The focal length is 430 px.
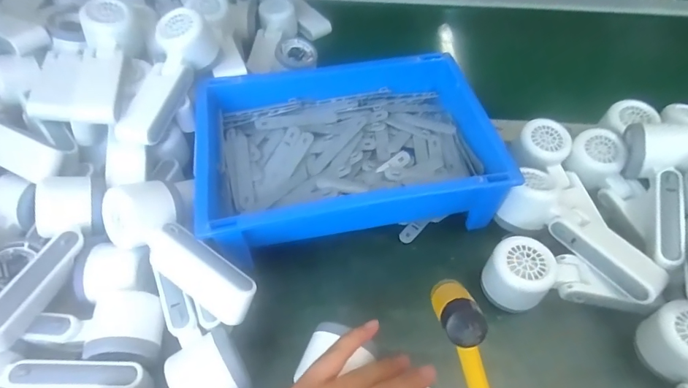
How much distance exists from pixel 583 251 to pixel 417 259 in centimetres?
15.5

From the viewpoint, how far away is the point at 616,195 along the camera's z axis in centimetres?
45.6

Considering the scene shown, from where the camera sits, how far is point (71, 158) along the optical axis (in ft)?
1.489

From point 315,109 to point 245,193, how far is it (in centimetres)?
13.7

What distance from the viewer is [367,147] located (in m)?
0.478

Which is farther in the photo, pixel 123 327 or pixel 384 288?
pixel 384 288

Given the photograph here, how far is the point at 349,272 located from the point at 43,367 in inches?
10.59

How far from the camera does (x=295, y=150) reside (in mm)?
461

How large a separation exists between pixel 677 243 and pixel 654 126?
0.161 metres

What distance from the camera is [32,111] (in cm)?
44.6

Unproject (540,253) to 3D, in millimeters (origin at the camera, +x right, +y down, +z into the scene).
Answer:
(180, 54, 390)

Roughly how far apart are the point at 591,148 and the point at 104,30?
544 mm

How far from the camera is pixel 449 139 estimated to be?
0.487m

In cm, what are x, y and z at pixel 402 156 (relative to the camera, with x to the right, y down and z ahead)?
(6.2, -4.0, 45.9)

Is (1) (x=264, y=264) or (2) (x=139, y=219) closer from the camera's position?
(2) (x=139, y=219)

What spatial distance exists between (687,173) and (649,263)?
0.099m

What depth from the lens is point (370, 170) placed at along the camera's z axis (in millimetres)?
453

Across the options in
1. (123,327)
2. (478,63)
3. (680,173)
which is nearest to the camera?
(123,327)

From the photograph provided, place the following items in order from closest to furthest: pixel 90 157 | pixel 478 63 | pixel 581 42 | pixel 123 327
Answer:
1. pixel 123 327
2. pixel 90 157
3. pixel 581 42
4. pixel 478 63

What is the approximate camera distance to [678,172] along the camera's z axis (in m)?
0.417

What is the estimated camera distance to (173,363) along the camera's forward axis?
0.340 m

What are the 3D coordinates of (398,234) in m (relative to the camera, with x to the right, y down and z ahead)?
(0.059, 0.043, 0.461)

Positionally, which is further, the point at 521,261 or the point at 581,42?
the point at 581,42
